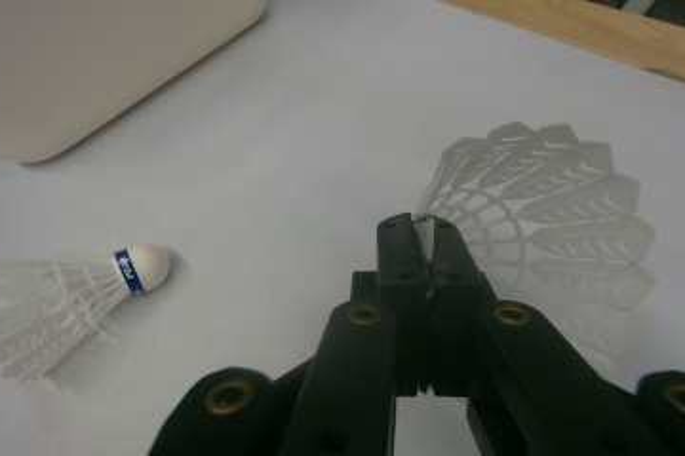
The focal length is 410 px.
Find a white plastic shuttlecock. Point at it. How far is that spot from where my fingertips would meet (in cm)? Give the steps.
Where the fingertips would meet: pixel (404, 259), depth ≈ 11.2 cm
White plastic shuttlecock: pixel (537, 200), depth ≈ 14.5 cm
Ahead = object depth - fingertip depth = 14.5 - 11.2 = 3.3 cm
Right of the fingertips ≈ 5.0 cm
Down from the fingertips ≈ -1.8 cm
Distance = √(ahead² + right² + down²) = √(3.3² + 5.0² + (-1.8)²) = 6.3 cm
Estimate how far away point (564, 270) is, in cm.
14.4
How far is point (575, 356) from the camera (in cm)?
6.2
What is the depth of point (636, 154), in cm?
25.4
